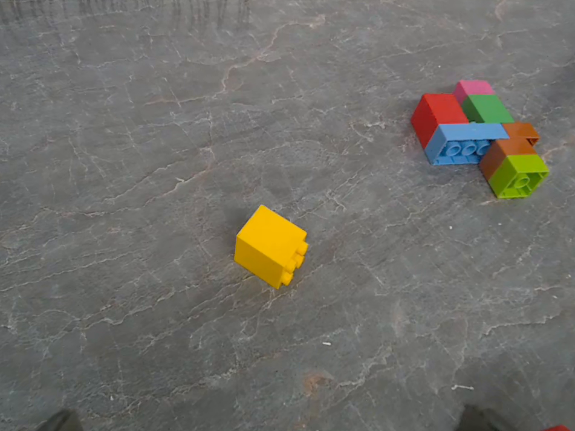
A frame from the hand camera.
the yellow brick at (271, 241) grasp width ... 46mm.
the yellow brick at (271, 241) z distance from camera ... 274mm.
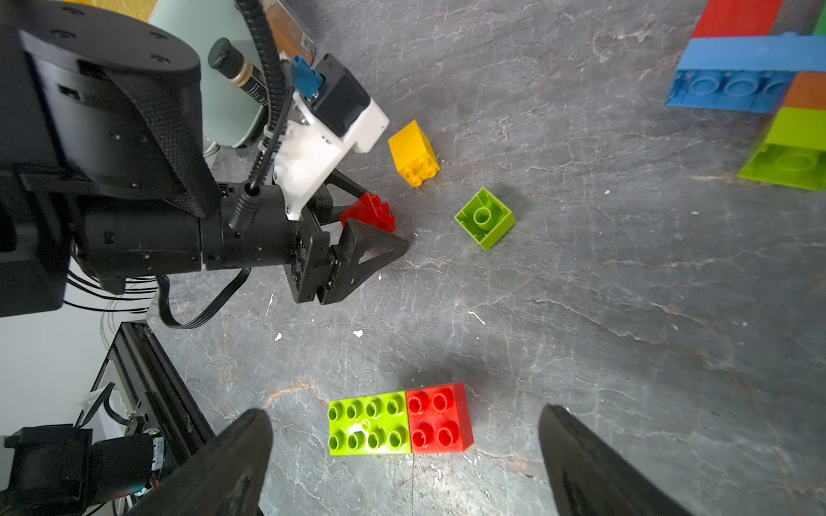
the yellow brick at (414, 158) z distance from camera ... 258mm.
